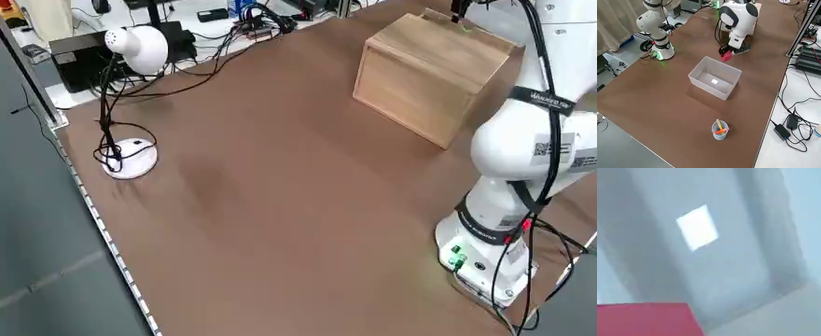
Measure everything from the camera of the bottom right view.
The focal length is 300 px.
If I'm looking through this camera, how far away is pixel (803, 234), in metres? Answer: Pixel (803, 234) sits about 0.383 metres away.
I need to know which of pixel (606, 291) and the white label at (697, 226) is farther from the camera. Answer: The white label at (697, 226) is the farther one.
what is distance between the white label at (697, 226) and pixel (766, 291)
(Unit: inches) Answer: Straight line: 5.5 inches.
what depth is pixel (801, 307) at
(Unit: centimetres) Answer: About 41.3 centimetres.
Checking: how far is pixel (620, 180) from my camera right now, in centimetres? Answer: About 31.6 centimetres from the camera.
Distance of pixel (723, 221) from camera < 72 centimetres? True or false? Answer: True
